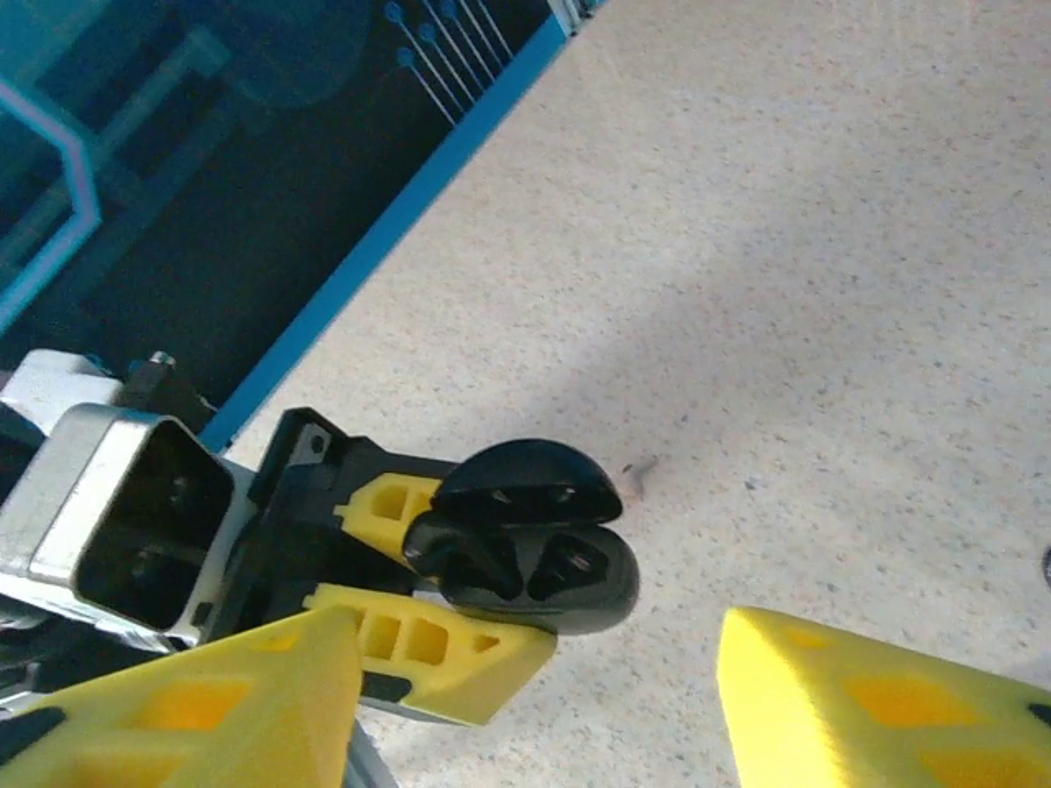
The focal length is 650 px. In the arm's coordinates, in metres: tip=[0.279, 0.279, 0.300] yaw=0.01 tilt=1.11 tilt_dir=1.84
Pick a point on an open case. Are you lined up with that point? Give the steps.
Open case: pixel (542, 575)
Spot straight below the gripper: (808, 766)
Offset right in the image ≈ -0.024 m
Offset up in the image ≈ 0.028 m
Image right, in the arm's axes = (cos(yaw), sin(yaw)) = (cos(0.01), sin(0.01)) = (1.000, 0.010)
Image up, in the arm's axes = (-sin(yaw), cos(yaw)) = (-0.010, 1.000)
Move = offset right · image right + offset up · image up = -0.024 · (1.000, 0.010) + 0.028 · (-0.010, 1.000) = (-0.024, 0.028) m
Target = tip + move = (0.279, 0.279) + (-0.024, 0.028) = (0.255, 0.307) m
Length of the move = √((-0.024)² + 0.028²) = 0.037 m
Lined up (within 0.02 m)? 0.037 ≥ 0.02, so no
